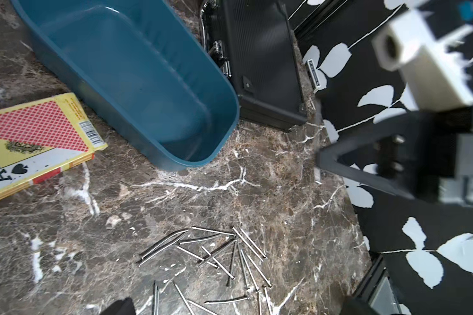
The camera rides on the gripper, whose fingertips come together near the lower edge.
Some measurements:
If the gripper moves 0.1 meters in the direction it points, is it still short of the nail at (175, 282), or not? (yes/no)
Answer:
Yes
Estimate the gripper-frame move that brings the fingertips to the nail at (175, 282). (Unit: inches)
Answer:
left by 3.2, down by 5.5, forward by 5.3
